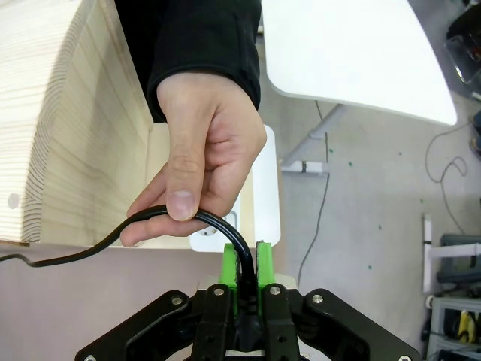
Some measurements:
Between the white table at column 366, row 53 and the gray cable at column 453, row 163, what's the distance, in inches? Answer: Approximately 68.4 inches
